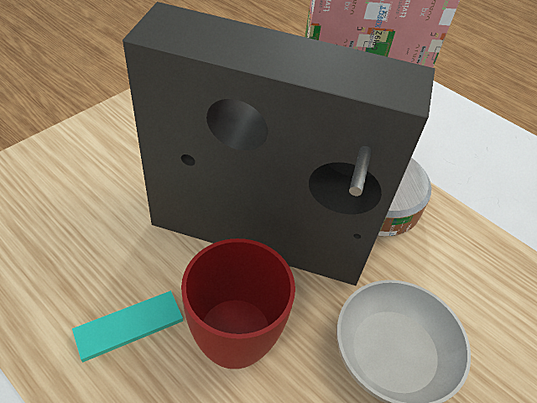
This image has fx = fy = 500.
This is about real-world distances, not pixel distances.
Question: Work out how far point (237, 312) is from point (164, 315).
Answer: ~5 cm.

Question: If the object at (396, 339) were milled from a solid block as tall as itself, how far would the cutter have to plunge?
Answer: ~2 cm.

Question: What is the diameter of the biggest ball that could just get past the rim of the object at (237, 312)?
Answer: ~7 cm.

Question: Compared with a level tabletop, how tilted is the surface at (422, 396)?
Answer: ~41 deg.

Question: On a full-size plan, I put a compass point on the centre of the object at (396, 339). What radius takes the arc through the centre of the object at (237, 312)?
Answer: ~12 cm.

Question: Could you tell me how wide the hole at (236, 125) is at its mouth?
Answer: ~4 cm.

